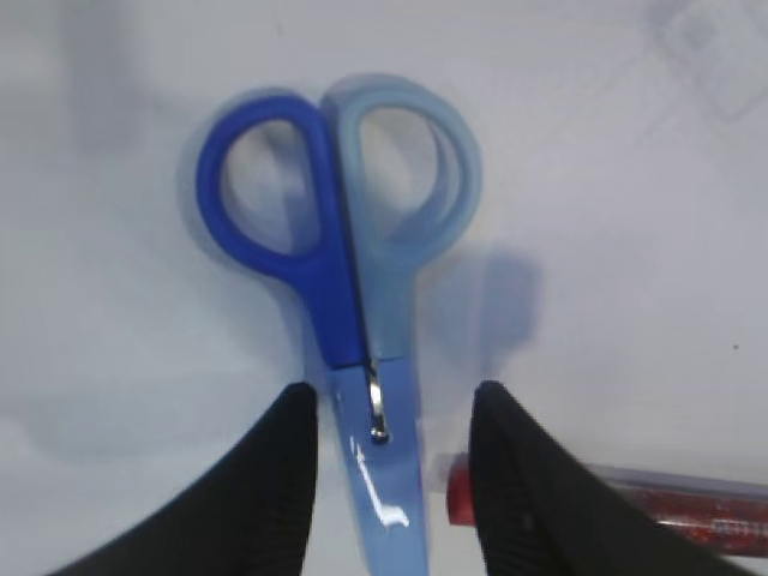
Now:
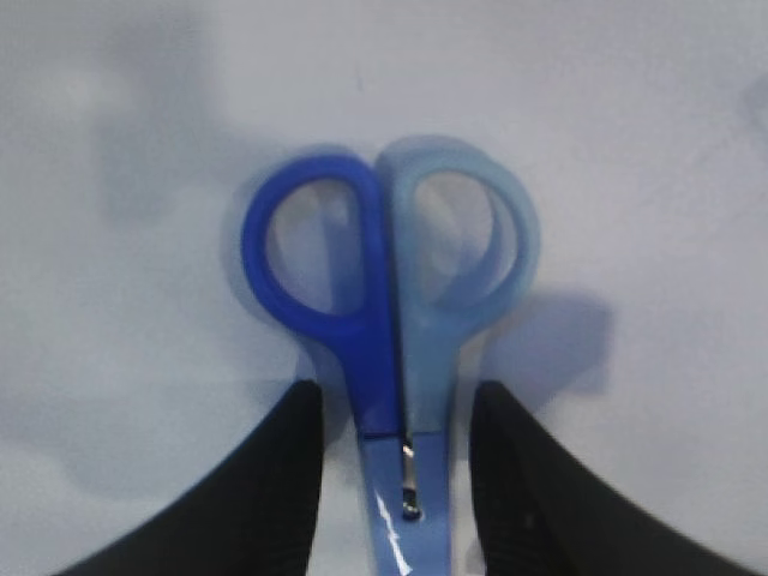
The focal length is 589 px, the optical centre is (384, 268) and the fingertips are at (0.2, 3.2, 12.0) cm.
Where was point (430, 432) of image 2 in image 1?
[393, 358]
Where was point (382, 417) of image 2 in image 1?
[346, 347]
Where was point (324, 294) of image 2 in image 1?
[282, 236]
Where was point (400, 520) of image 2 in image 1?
[369, 444]
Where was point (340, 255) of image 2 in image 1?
[293, 196]
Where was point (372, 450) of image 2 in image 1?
[339, 380]
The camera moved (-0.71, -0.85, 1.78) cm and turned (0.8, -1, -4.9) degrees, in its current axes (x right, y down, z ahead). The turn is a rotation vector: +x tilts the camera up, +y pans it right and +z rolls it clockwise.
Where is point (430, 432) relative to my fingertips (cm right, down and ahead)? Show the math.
Same point in image 1: (393, 358)
Lens distortion: small
With the camera's turn undone = (393, 358) rotated by (-0.8, 1, 4.9) degrees = (395, 367)
Disparity in y = 367 - 432 = -65 px
Pixels from centre = 367 - 268 = 99 px
Depth = (focal length × move down - pixels from centre × move ahead) / disparity = (589 × (-0.85) - 99 × 1.78) / (-65) = (-500.65 - 176.22) / (-65) = -676.87 / (-65) = 10.4 cm
Right of the camera = (x - centre x) × depth / focal length = (430 - 384) × 10.4 / 589 = 0.8 cm
Down from the camera = (y - centre y) × depth / focal length = (432 - 268) × 10.4 / 589 = 2.9 cm
From the fingertips = (right, down, depth) - fingertips = (0.8, 2.9, 10.4) - (0.2, 3.2, 12.0) = (0.6, -0.3, -1.6) cm
Between the fingers? yes
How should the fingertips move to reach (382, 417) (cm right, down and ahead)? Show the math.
Same point in image 1: (346, 347)
Lens distortion: small
With the camera's turn undone = (346, 347) rotated by (-0.8, 1, 4.9) degrees = (349, 352)
Disparity in y = 352 - 417 = -65 px
Pixels from centre = 352 - 268 = 84 px
Depth = (focal length × move down - pixels from centre × move ahead) / disparity = (589 × (-0.85) - 84 × 1.78) / (-65) = (-500.65 - 149.52) / (-65) = -650.17 / (-65) = 10.0 cm
Right of the camera = (x - centre x) × depth / focal length = (382 - 384) × 10.0 / 589 = 0.0 cm
Down from the camera = (y - centre y) × depth / focal length = (417 - 268) × 10.0 / 589 = 2.5 cm
From the fingertips = (right, down, depth) - fingertips = (0.0, 2.5, 10.0) - (0.2, 3.2, 12.0) = (-0.2, -0.7, -2.0) cm
Between the fingers? maybe
